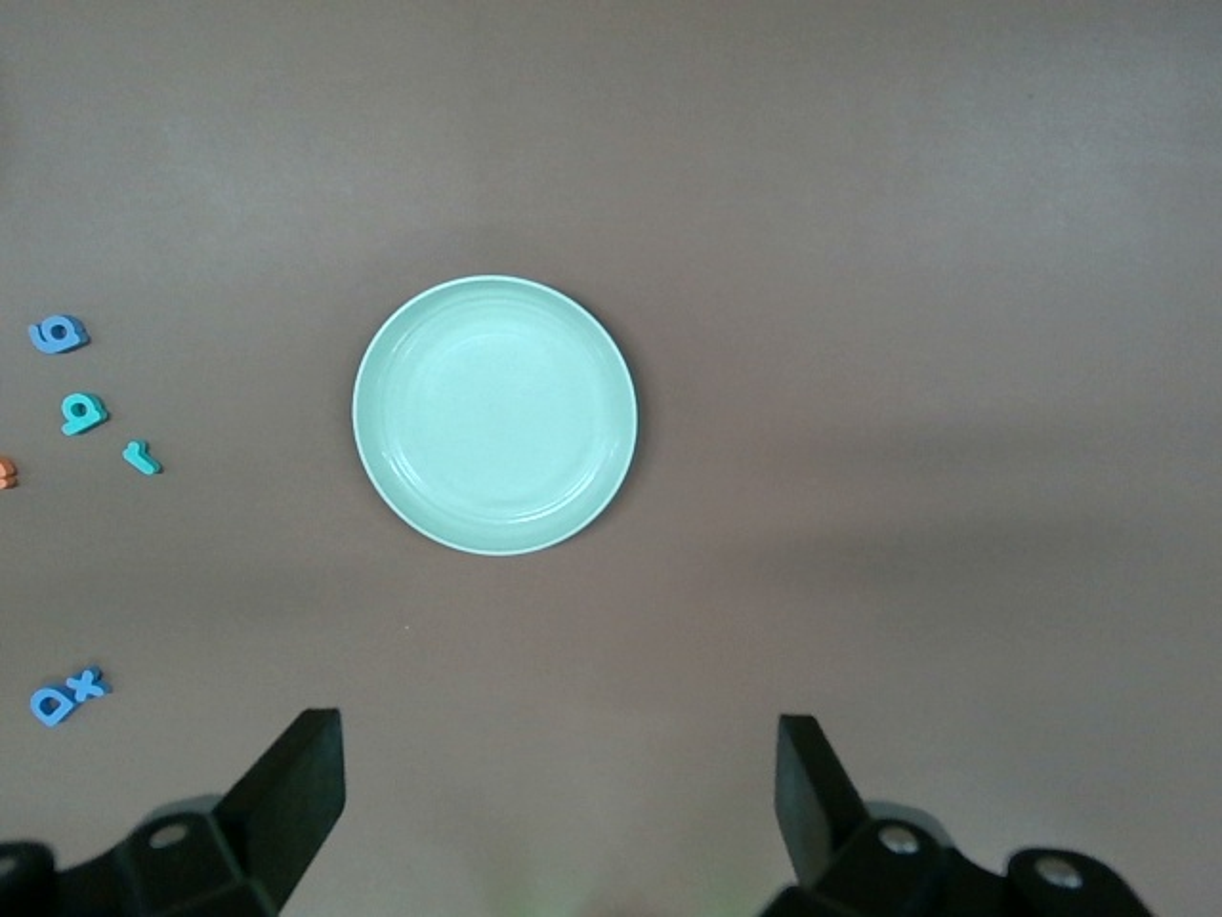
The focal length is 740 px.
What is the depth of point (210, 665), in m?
0.59
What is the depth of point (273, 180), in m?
0.51
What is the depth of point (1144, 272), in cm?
51.3
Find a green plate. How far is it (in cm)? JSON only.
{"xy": [497, 415], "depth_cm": 53.5}
